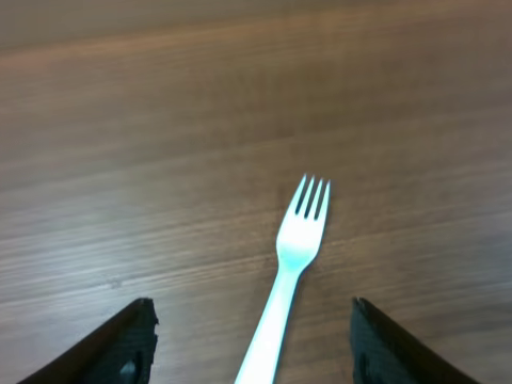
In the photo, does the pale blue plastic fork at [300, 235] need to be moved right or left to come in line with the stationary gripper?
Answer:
left
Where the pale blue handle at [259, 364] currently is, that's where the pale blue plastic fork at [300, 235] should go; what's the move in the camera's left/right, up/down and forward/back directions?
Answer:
0.025 metres left, 0.073 metres down, 0.015 metres back
